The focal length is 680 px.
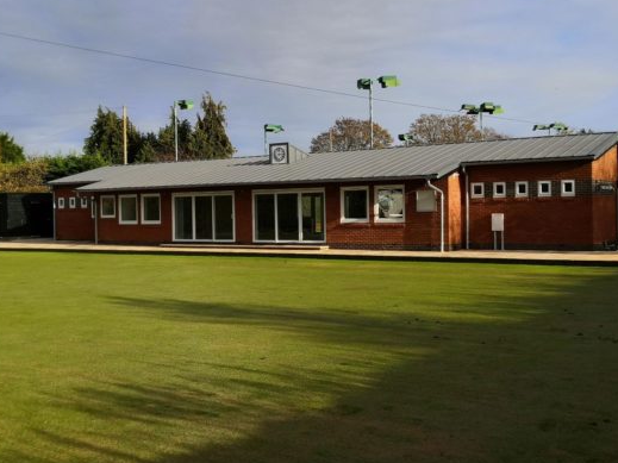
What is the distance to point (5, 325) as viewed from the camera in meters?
8.05

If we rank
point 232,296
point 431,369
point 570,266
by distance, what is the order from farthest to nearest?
point 570,266 > point 232,296 > point 431,369

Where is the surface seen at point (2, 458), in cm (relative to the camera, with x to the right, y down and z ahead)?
(-165, 123, 372)

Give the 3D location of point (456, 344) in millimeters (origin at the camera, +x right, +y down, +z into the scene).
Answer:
(1438, 1101, 6567)

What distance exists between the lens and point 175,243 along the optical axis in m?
25.5

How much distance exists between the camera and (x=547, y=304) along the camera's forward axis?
30.7ft

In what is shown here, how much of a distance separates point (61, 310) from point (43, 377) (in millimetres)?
4011

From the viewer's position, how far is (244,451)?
3.78 m

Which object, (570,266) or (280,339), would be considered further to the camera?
(570,266)

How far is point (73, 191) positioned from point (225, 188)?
30.0 ft

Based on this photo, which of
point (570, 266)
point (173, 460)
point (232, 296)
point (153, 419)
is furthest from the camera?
point (570, 266)

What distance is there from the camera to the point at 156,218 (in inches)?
1032

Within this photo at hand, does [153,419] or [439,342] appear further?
[439,342]

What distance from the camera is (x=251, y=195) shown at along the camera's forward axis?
2382 cm

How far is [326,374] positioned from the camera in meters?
5.47

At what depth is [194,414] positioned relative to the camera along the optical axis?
4.46 meters

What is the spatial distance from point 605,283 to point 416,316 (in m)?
5.13

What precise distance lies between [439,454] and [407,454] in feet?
0.57

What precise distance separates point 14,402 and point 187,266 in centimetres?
1249

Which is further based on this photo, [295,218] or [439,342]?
[295,218]

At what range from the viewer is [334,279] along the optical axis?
13.3 metres

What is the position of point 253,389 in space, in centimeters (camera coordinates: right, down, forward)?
(-41, 117, 503)

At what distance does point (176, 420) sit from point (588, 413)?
2.64 m
